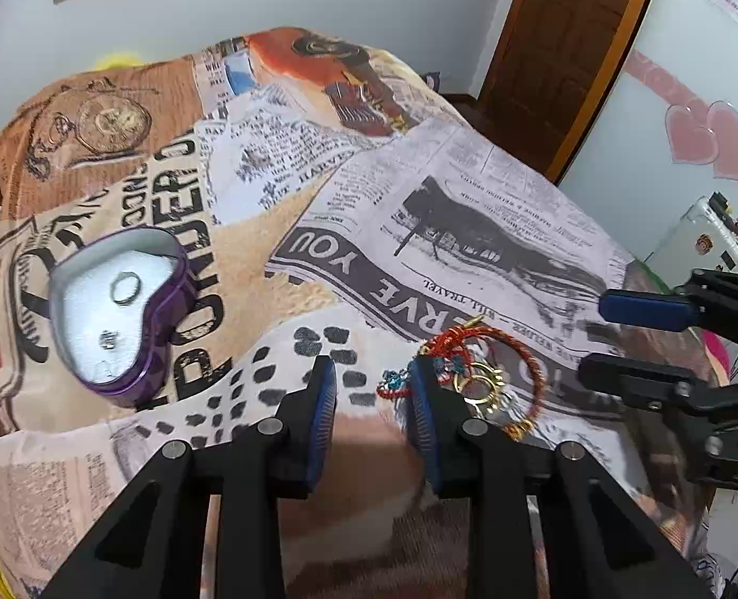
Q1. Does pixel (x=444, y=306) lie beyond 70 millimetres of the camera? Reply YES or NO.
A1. YES

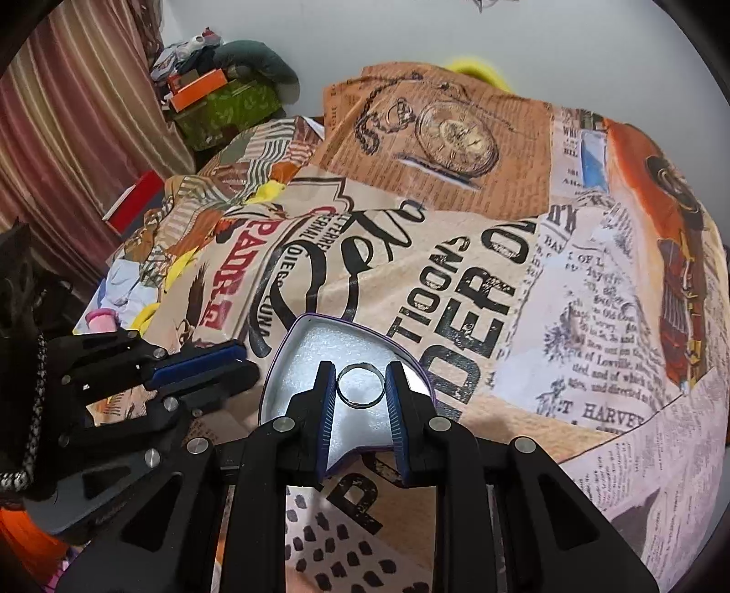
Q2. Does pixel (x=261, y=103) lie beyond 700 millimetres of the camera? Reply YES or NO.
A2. YES

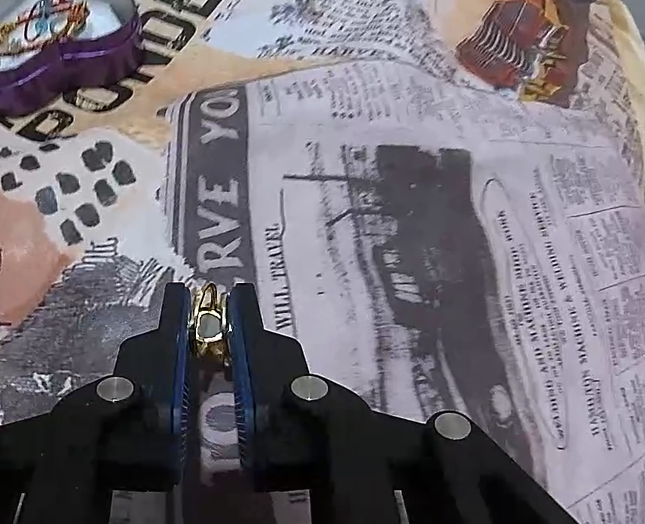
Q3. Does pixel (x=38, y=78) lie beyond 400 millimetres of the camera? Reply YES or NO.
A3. NO

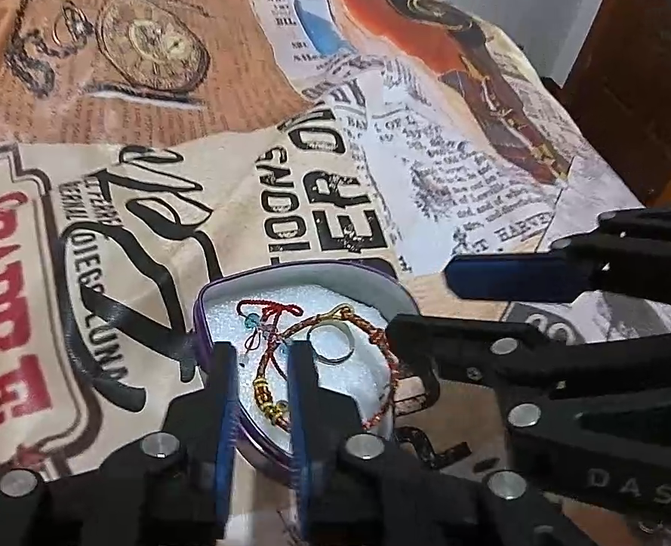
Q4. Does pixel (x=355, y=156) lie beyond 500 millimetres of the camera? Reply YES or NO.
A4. NO

